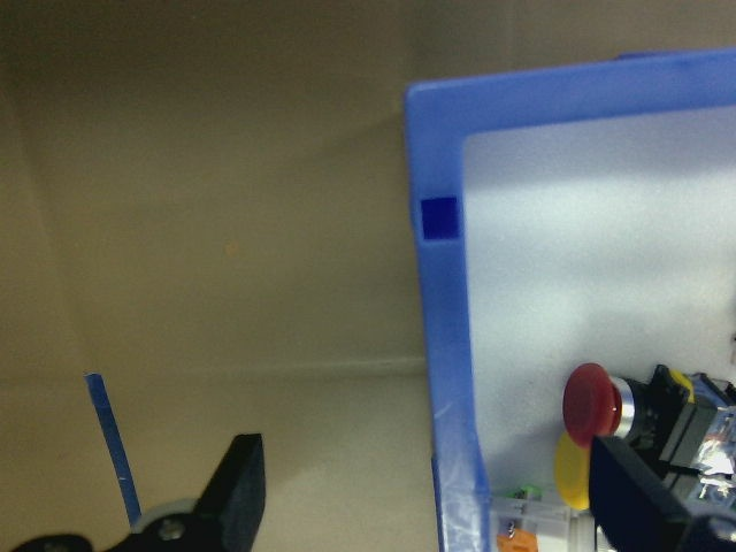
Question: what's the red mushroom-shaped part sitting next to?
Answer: a yellow disc and some black and clear parts

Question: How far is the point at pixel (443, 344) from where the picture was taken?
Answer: 0.131 m.

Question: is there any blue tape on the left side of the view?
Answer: yes, one thin blue strip

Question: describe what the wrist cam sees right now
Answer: A bin with a blue rim and a whitish inside takes up the right side, with a red push button, a yellow disc and assorted black and clear parts in its lower corner. The left side is mostly bare tan surface with a thin blue strip on it. Dark gripper fingers poke in along the bottom edge.

